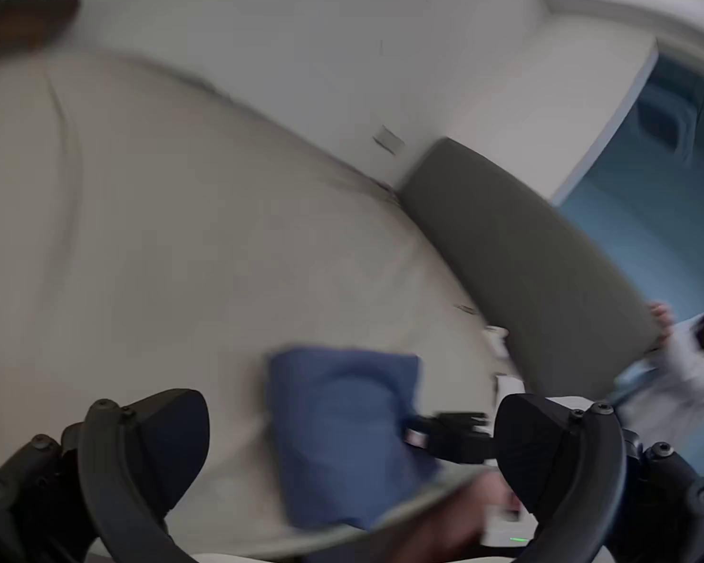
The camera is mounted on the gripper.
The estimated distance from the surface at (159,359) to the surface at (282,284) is 0.21 meters.
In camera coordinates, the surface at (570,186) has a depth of 0.87 meters.
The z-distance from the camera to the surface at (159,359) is 0.19 meters.
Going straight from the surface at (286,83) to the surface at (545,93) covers 1.36 meters.
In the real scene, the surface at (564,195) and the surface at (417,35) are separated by 1.08 meters, point to point.
